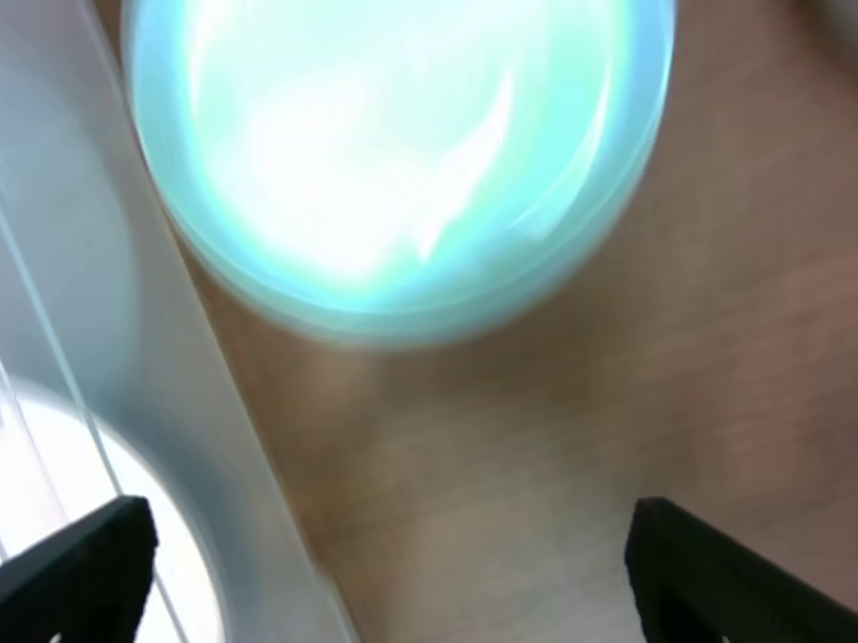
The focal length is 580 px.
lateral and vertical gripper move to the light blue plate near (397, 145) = Right 0.2 inches and up 1.6 inches.
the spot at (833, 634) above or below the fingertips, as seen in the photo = Below.
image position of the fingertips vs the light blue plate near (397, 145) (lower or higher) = Lower.
